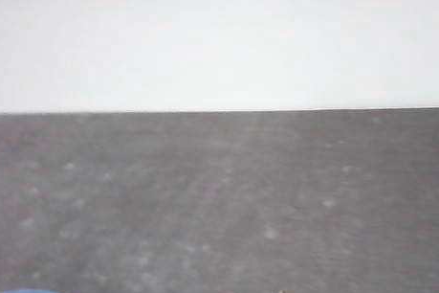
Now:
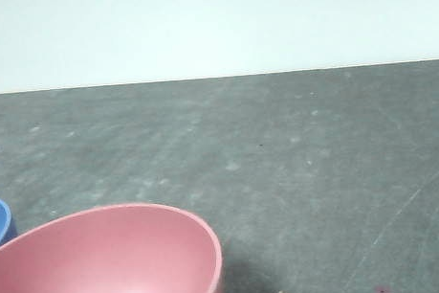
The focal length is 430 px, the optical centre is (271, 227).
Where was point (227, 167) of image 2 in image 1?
[265, 233]
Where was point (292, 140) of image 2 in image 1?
[326, 203]
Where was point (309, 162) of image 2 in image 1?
[345, 234]
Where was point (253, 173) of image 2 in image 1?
[292, 244]
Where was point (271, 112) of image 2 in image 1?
[302, 164]
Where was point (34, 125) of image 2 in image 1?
[69, 162]
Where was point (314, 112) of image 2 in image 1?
[345, 168]
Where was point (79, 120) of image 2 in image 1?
[113, 158]
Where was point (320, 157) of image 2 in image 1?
[355, 229]
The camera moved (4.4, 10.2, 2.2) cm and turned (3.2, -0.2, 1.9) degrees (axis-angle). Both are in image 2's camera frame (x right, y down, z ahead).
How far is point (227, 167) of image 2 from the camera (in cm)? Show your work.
Match in image 1: (265, 233)
Lens distortion: small
Corrected for the turn = (265, 233) rotated by (-3.2, 0.2, -1.9) degrees = (267, 257)
Parallax in y = 257 - 167 = 90 px
Pixels from centre = 257 - 227 = 30 px
Depth = (focal length * move down - pixels from centre * move ahead) / parallax = (430 * 10.2 - 30 * 2.2) / 90 = (4386 - 66) / 90 = 4320 / 90 = 48.0 cm
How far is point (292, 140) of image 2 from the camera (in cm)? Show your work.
Match in image 1: (326, 203)
Lens distortion: small
Corrected for the turn = (326, 203) rotated by (-3.2, 0.2, -1.9) degrees = (327, 225)
Parallax in y = 225 - 140 = 85 px
Pixels from centre = 225 - 227 = -2 px
Depth = (focal length * move down - pixels from centre * move ahead) / parallax = (430 * 10.2 - (-2) * 2.2) / 85 = (4386 - (-4.4)) / 85 = 4390.4 / 85 = 51.7 cm
